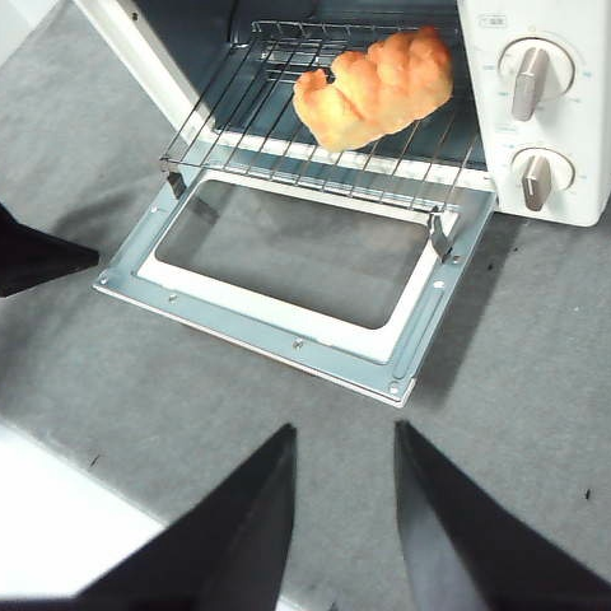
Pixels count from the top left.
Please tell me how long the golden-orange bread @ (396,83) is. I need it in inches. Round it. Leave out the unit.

4

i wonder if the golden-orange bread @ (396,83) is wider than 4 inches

No

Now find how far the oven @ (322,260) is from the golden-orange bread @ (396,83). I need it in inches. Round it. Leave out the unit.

6

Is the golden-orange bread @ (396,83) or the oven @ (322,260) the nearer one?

golden-orange bread

